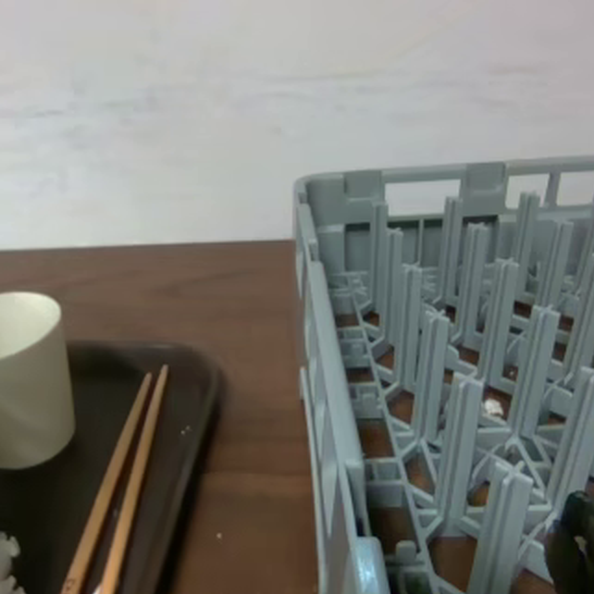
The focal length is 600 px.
Q1. lateral offset of the wooden chopstick located at (73, 585) from the end effector's fingertips.
A1. 8.0 cm to the left.

Q2. Given the wrist camera frame, should the end effector be moved up or down to point directly at the wooden chopstick located at (73, 585)?
A2. Down.

Q3. would 20 cm of forward travel leave the gripper short of the wooden chopstick located at (73, 585)
Write 1 for yes and 0 for no.
A3. 0

